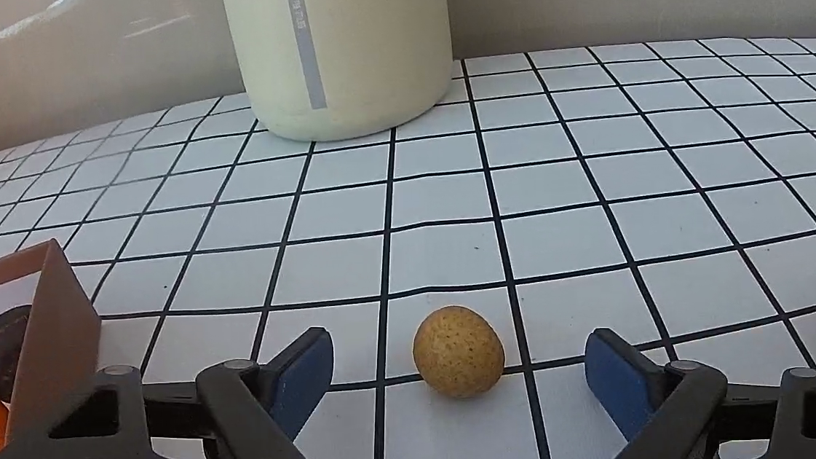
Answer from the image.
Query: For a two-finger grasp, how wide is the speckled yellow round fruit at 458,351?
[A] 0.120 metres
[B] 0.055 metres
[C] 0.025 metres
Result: [C] 0.025 metres
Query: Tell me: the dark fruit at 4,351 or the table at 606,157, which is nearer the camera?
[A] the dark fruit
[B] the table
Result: [A] the dark fruit
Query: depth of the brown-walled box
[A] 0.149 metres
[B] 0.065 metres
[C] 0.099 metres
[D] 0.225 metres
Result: [A] 0.149 metres
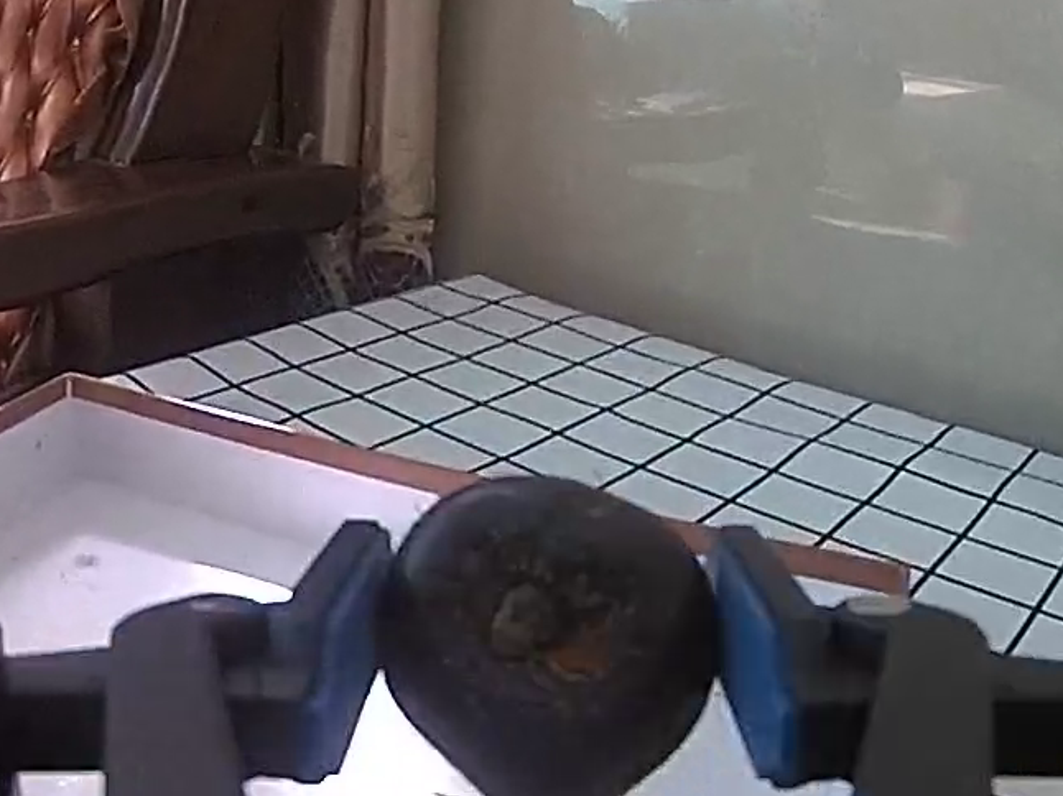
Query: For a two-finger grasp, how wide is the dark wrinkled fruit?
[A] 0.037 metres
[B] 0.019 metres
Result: [A] 0.037 metres
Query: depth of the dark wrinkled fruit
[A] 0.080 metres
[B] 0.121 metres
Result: [B] 0.121 metres
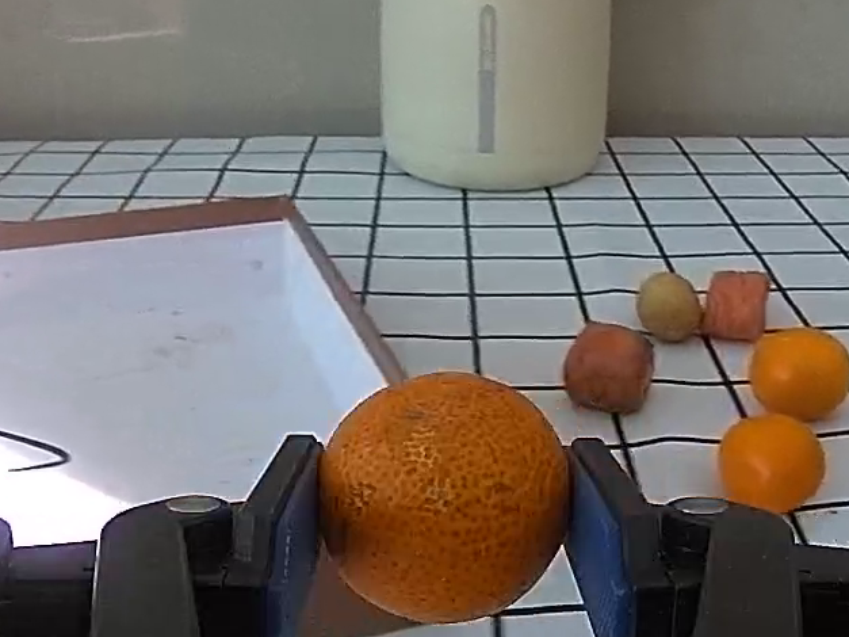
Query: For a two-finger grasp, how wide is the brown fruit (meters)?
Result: 0.031 metres
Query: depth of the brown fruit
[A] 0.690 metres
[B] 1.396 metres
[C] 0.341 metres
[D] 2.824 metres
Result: [C] 0.341 metres
